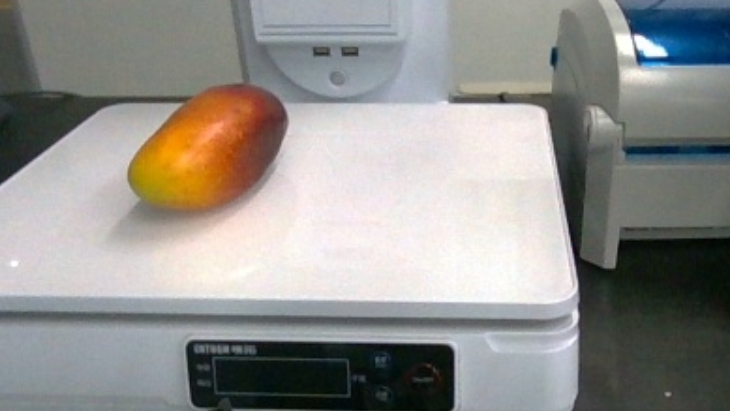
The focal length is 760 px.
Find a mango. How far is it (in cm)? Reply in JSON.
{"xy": [209, 149], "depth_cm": 41.6}
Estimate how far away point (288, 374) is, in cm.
37.1
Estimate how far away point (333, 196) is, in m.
0.457
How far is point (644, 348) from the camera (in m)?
0.472
